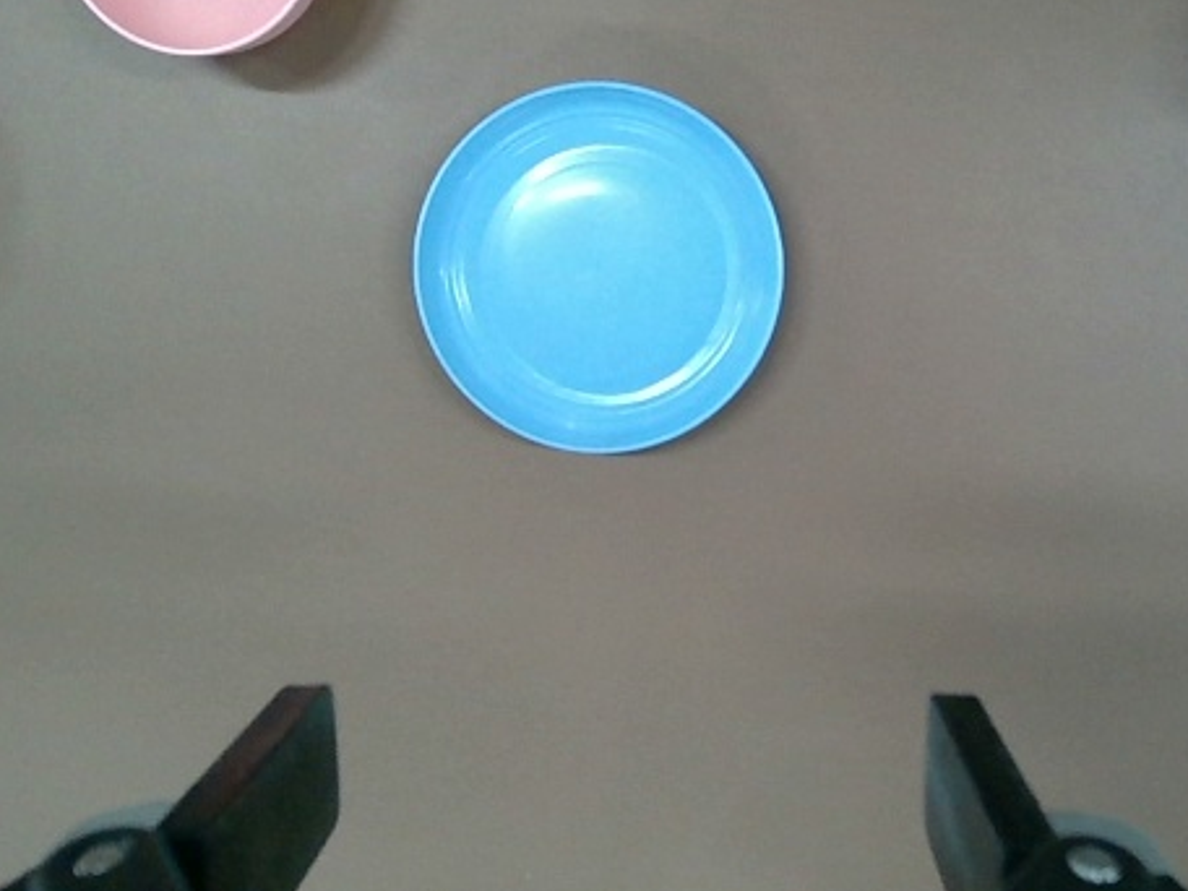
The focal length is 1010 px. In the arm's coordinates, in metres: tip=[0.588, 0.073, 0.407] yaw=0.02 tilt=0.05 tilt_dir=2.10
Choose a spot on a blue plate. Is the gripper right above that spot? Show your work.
Blue plate: pixel (600, 240)
Where the gripper would land: (698, 407)
Gap right in the image ≈ -0.053 m
Gap up in the image ≈ 0.092 m
Image right, in the arm's axes = (cos(yaw), sin(yaw)) = (cos(0.02), sin(0.02)) = (1.000, 0.020)
Image up, in the arm's axes = (-sin(yaw), cos(yaw)) = (-0.020, 1.000)
Move = gap right × image right + gap up × image up = -0.053 × (1.000, 0.020) + 0.092 × (-0.020, 1.000) = (-0.055, 0.091) m
Target = tip + move = (0.588, 0.073) + (-0.055, 0.091) = (0.533, 0.164) m
Length of the move = √((-0.055)² + 0.091²) = 0.106 m
Lined up (within 0.02 m)? 0.106 ≥ 0.02, so no
